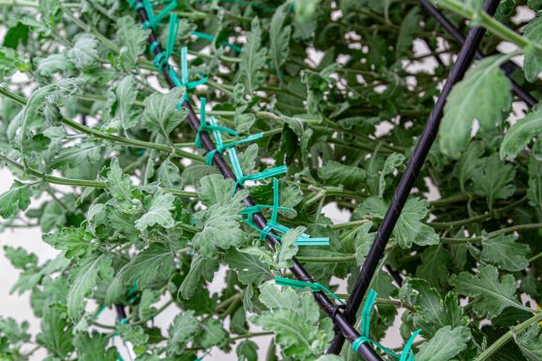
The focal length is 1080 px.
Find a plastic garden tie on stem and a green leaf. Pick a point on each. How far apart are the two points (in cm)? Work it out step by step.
Plastic garden tie on stem: pixel (307, 285), depth: about 67.2 cm
Green leaf: pixel (474, 105), depth: about 52.6 cm
Difference across the image: about 12.8 cm
Depth difference = 67.2 - 52.6 = 14.6 cm
Total distance = sqrt(difference across the image^2 + depth difference^2) = sqrt(12.8^2 + 14.6^2) = 19.4 cm
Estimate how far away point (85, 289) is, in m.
0.720
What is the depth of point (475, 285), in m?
0.754
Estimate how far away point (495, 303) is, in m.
0.747
